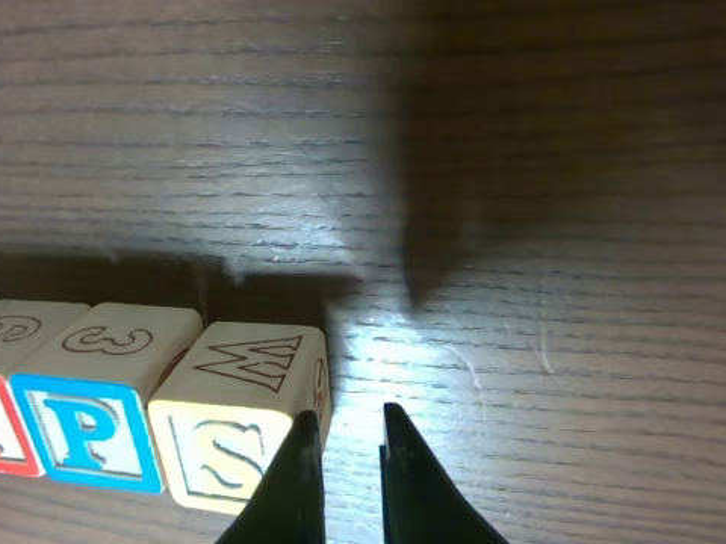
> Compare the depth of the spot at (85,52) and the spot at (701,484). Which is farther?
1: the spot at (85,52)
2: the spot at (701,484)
2
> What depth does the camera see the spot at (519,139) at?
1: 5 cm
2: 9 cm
2
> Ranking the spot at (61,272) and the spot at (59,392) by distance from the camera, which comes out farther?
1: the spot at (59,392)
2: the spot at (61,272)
2
